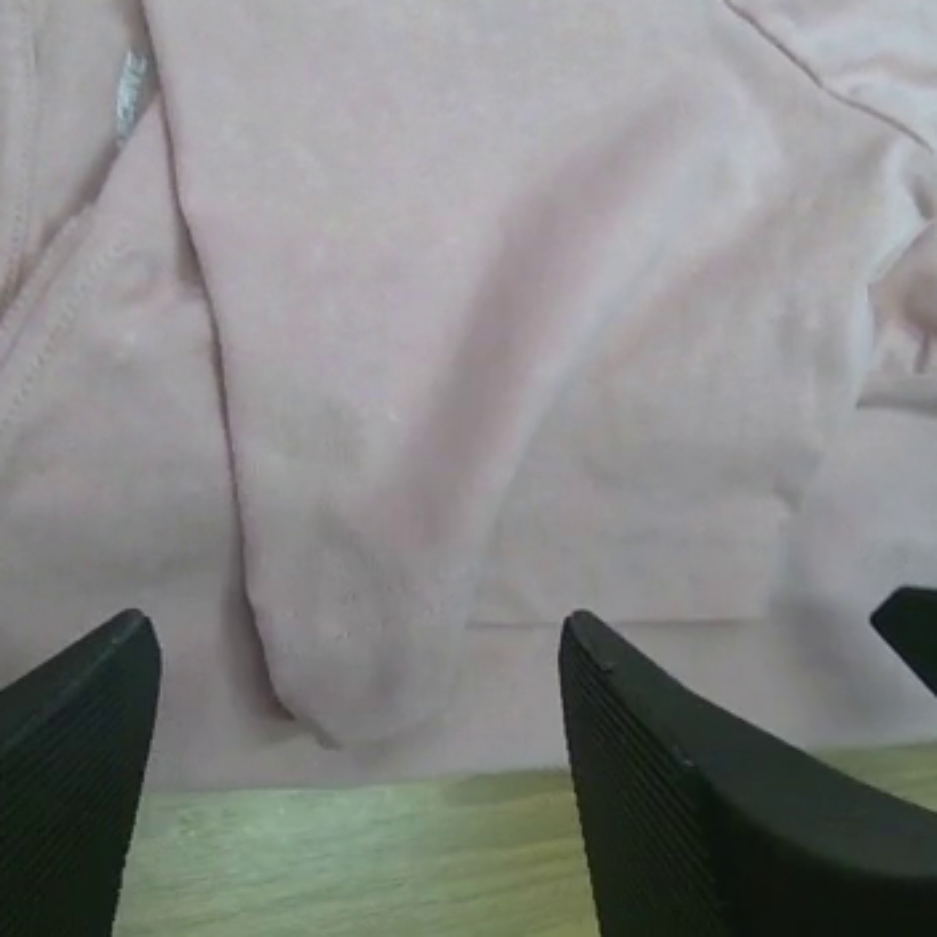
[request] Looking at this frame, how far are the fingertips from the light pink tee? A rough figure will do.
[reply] approximately 4 inches
